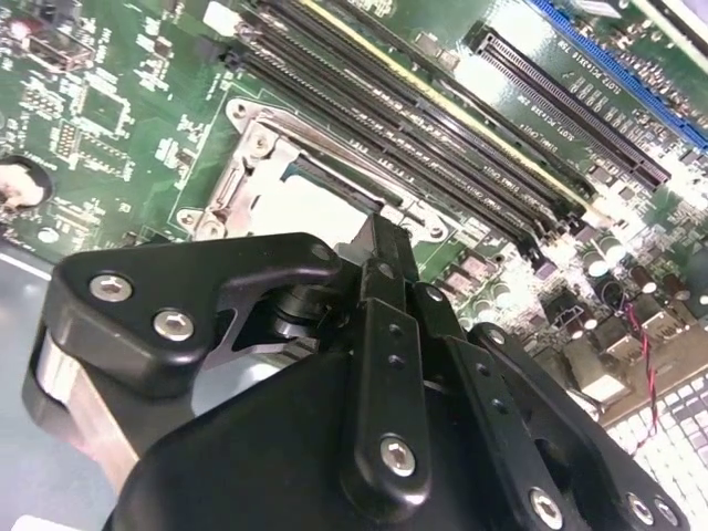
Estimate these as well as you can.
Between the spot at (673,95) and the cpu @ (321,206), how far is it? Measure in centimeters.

12.1cm.

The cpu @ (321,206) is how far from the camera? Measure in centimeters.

18.0cm.

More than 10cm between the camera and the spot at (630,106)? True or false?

True.

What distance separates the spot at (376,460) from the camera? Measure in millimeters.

61mm.

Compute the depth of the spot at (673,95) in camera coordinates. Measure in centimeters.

12.2cm.

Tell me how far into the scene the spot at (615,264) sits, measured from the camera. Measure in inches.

7.8in.

